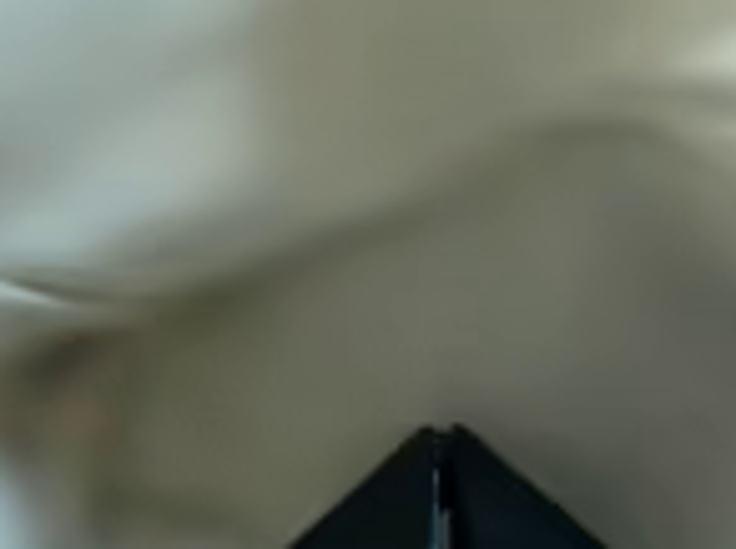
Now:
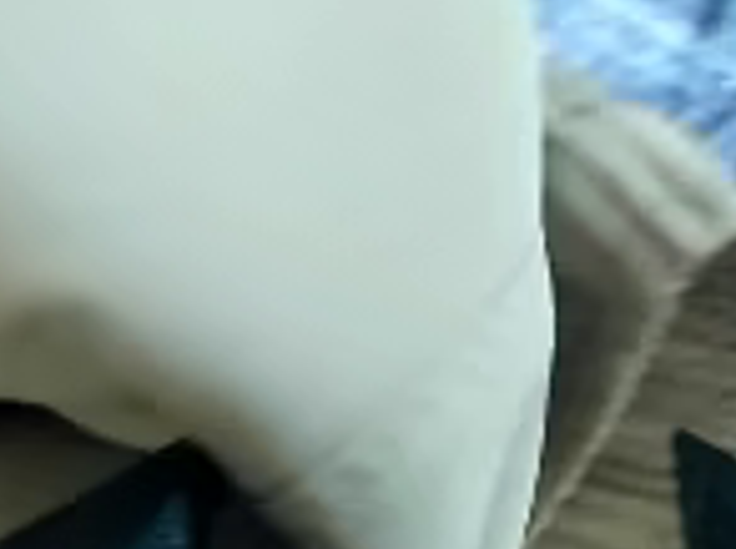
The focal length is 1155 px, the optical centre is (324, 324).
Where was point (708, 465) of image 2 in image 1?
on the gripper
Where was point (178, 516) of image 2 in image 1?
on the gripper
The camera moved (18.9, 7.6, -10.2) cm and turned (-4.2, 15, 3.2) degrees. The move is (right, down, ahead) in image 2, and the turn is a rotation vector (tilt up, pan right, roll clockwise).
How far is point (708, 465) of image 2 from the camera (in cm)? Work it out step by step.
In image 1: it moves with the camera, so can't triangulate
Depth by eye ~ 15.0 cm
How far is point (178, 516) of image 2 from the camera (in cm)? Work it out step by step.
In image 1: it moves with the camera, so can't triangulate
Depth by eye ~ 14.2 cm
